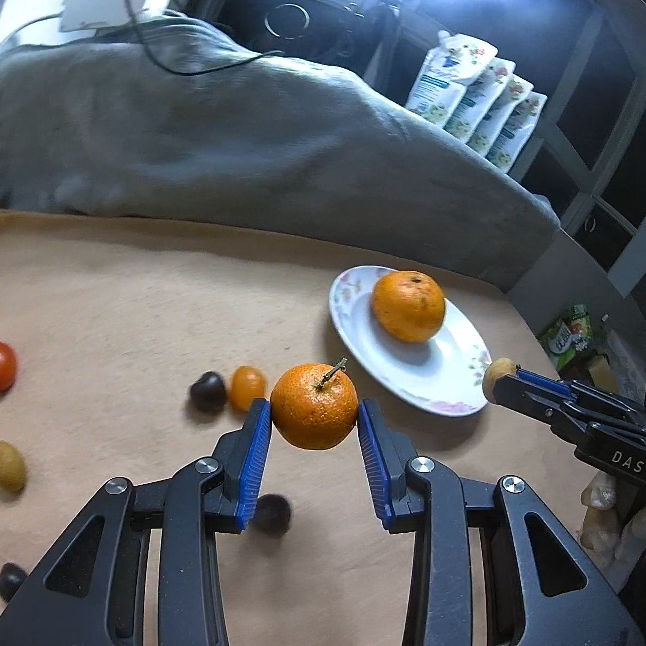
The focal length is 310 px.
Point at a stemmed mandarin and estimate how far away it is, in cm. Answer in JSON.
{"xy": [314, 407], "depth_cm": 11.1}
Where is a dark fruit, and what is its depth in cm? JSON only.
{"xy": [208, 392], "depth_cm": 17.3}
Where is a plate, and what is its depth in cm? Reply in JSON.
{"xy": [426, 381], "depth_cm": 26.6}
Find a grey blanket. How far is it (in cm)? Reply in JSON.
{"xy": [221, 145], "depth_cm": 22.5}
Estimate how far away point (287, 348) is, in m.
0.239
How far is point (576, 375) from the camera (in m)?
0.622
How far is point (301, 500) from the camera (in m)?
0.161
